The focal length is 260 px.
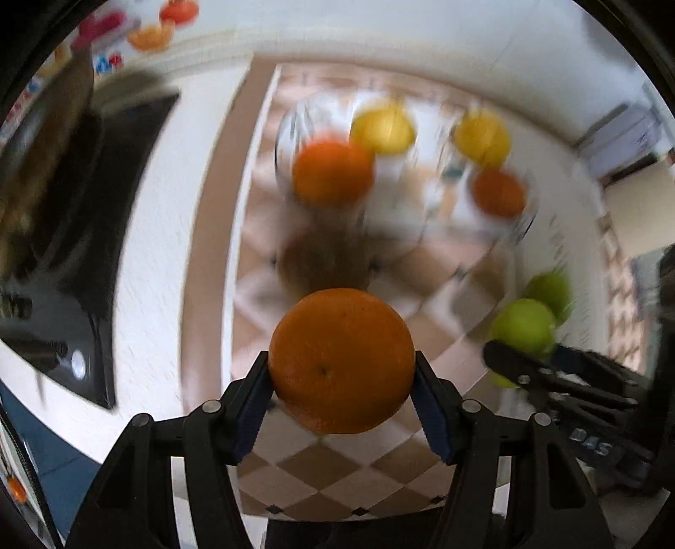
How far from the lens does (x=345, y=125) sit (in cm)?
22.4

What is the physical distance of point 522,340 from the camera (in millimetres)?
115

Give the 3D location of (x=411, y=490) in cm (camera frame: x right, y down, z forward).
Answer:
(7.2, 20.0, 18.7)

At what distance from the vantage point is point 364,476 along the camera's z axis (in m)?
0.187

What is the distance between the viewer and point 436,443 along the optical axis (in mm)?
69

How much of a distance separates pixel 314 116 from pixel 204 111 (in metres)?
0.141

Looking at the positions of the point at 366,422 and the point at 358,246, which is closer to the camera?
the point at 366,422

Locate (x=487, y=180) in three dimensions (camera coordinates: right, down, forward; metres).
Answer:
(0.123, -0.087, 0.176)

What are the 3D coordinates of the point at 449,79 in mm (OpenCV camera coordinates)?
(165, -307, 265)

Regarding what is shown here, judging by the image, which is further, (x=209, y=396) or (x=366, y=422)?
(x=209, y=396)

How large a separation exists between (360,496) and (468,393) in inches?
5.60

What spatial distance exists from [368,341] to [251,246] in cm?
15.3

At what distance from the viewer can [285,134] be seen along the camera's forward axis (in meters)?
0.213

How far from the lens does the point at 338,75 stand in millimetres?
247

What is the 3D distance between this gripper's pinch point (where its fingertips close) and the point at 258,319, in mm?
95

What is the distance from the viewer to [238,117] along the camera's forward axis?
22.5cm

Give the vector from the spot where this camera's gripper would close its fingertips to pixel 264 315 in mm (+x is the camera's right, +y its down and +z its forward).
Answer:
(-59, -11, 70)

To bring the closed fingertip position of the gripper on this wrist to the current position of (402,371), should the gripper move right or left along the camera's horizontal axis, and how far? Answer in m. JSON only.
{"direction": "right", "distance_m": 0.024}

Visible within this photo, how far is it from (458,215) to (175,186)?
280 millimetres

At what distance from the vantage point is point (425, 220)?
0.219 metres

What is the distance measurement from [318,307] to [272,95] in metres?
0.276

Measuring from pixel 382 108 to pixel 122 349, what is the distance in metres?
0.324

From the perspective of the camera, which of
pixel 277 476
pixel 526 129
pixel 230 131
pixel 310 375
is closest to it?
pixel 310 375

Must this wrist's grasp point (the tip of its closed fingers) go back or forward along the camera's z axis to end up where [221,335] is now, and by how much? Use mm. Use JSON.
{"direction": "forward", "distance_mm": 64}

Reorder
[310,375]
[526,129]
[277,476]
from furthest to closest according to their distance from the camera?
[526,129]
[277,476]
[310,375]

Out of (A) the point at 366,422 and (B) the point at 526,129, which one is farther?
(B) the point at 526,129

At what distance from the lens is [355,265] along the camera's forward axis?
0.212 m
